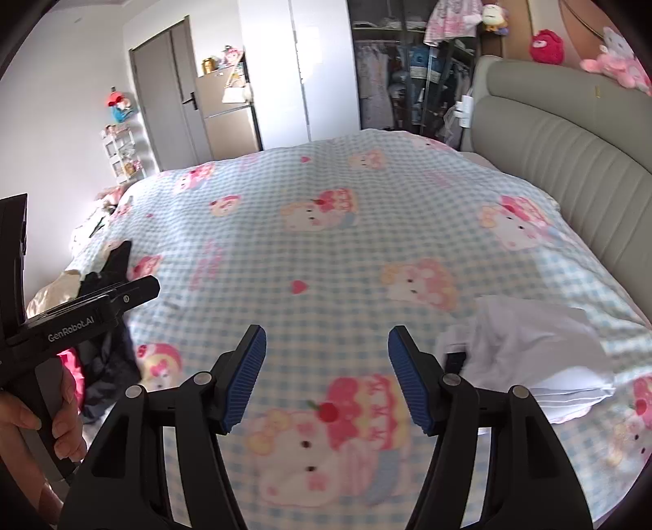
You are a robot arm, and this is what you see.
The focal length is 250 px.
which nearer the point at <517, 155> vs the point at <115, 224>: point at <517, 155>
depth reading for the point at <478, 238> (millimeters): 470
the point at <182, 81> distance from the point at <478, 238> (millimeters): 2909
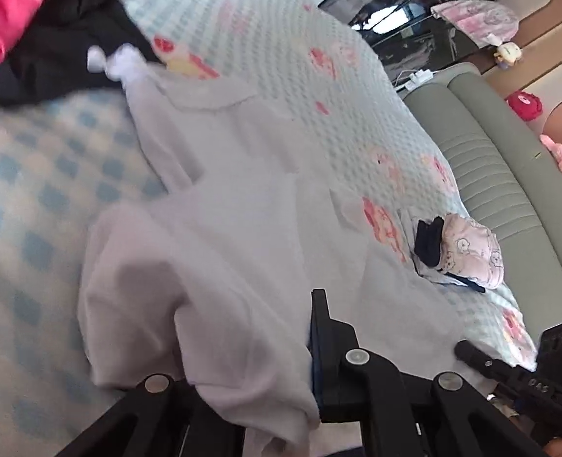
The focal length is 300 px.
which nearer the point at <399, 65> vs the point at <296, 17>: point at <296, 17>
depth reading for the point at <476, 124> (millimeters): 1133
the point at <196, 139> distance from the point at <476, 124> (millimeters): 1395
